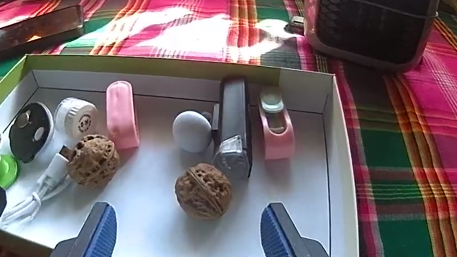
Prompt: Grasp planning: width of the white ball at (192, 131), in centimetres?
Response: About 2.4 centimetres

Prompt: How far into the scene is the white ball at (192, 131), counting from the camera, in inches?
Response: About 7.9 inches

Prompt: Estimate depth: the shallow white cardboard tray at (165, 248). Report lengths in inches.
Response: About 6.5 inches

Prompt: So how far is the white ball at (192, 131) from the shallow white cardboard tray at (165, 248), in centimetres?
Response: About 7.2 centimetres

